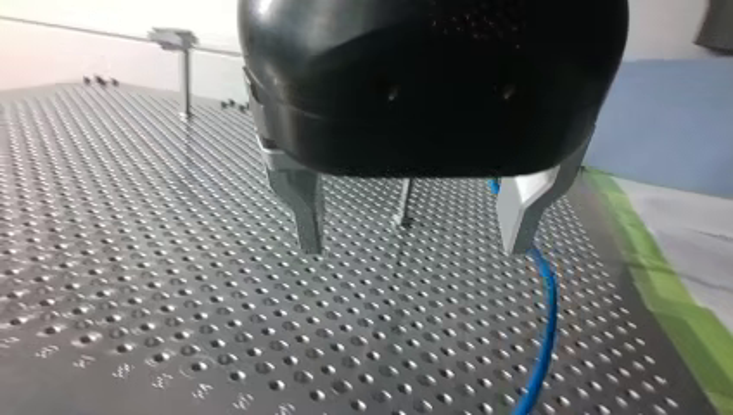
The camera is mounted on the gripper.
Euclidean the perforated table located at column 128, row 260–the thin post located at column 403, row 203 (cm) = 23
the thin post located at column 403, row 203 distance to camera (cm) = 47
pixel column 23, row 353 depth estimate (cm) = 25
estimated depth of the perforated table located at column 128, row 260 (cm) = 34
